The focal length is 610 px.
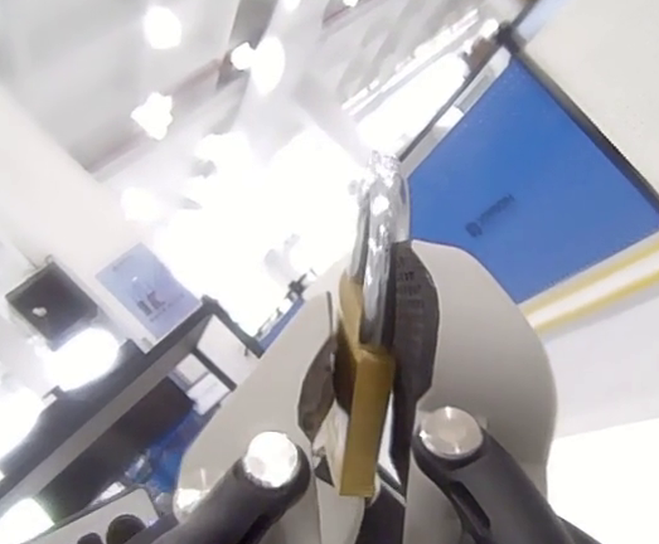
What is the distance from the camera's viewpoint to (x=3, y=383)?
744.2 cm

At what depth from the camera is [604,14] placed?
216.6 centimetres

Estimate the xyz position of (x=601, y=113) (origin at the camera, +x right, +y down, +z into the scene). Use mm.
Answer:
(1077, -638, 2368)

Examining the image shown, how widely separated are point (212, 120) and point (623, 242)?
5.646 meters

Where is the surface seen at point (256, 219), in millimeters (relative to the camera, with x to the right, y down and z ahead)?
(-902, -620, 7314)

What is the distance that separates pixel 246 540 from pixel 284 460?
0.045 feet

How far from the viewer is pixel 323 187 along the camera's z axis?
741.7 centimetres

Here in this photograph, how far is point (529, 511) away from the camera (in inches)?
3.31

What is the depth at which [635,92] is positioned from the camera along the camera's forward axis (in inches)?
87.84

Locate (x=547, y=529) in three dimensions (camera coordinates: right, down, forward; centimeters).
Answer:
(3.0, 3.6, 8.1)

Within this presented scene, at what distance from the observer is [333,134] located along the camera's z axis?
297.74 inches

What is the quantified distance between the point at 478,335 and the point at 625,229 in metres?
2.799

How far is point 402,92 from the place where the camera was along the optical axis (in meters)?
7.997

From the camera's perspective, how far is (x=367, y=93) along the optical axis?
7.999m

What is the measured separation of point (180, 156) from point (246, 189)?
2.682 feet

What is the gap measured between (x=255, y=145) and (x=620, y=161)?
18.275 ft

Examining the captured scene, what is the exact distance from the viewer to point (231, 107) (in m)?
7.384
